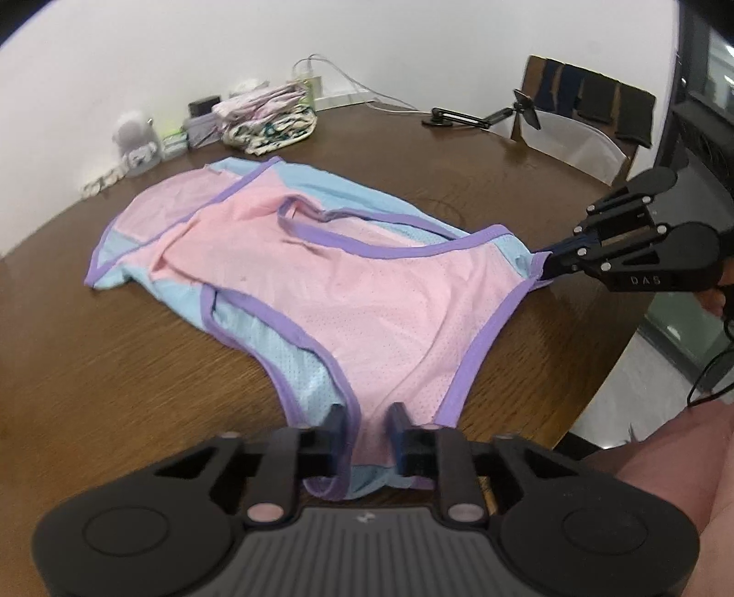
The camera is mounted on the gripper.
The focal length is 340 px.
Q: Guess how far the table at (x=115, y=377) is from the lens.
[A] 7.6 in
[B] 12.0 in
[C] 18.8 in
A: [A] 7.6 in
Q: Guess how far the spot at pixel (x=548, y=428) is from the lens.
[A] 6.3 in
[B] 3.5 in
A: [A] 6.3 in
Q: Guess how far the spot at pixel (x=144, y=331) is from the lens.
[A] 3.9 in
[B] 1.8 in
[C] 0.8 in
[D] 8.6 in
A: [D] 8.6 in
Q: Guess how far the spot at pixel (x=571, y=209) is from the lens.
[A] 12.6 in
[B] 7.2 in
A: [A] 12.6 in
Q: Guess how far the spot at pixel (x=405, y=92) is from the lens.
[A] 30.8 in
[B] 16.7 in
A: [A] 30.8 in
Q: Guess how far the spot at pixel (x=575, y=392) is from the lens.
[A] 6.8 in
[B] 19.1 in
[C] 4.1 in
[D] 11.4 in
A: [A] 6.8 in
